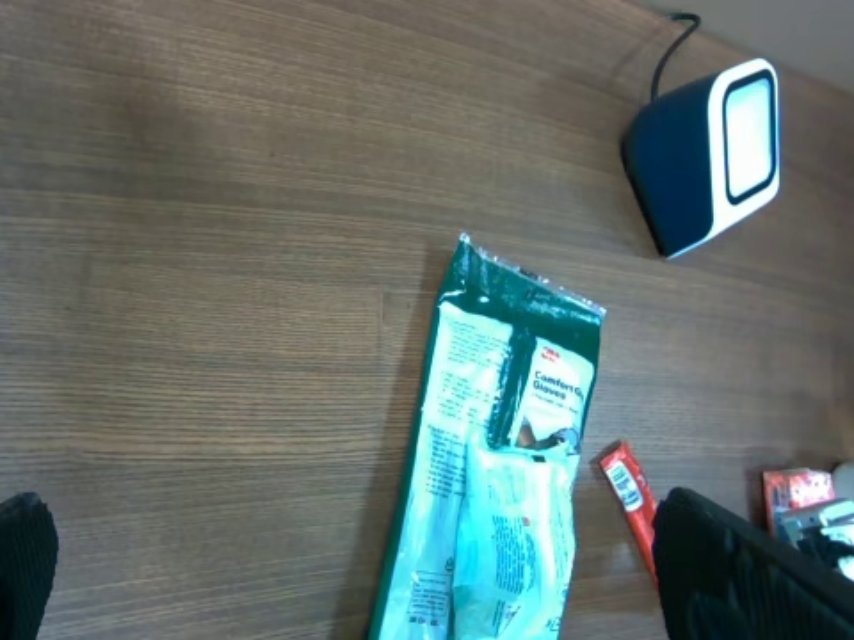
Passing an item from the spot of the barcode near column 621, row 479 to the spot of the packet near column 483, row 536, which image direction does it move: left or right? left
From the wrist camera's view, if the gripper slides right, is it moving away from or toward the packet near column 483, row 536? toward
